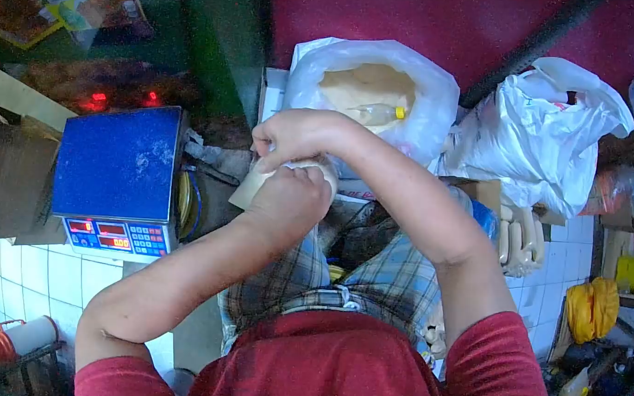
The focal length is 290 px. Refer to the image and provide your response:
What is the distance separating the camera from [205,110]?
0.608 meters

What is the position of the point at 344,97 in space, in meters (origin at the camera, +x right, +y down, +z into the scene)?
(0.081, -0.269, 0.730)

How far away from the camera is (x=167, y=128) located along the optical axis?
18.41 inches

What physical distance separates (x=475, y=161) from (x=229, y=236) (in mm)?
732

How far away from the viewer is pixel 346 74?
67.4cm

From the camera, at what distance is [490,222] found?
2.052ft

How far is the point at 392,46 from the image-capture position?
0.510 meters

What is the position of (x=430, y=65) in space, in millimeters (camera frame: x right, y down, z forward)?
(253, -279, 529)

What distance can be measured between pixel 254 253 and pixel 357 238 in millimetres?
554

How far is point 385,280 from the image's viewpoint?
497mm

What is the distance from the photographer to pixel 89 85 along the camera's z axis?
46.7cm

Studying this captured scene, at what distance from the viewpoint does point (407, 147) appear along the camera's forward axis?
1.889 ft

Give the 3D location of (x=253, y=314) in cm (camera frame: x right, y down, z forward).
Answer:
(-9.4, 18.1, 40.7)

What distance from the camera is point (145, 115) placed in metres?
0.468
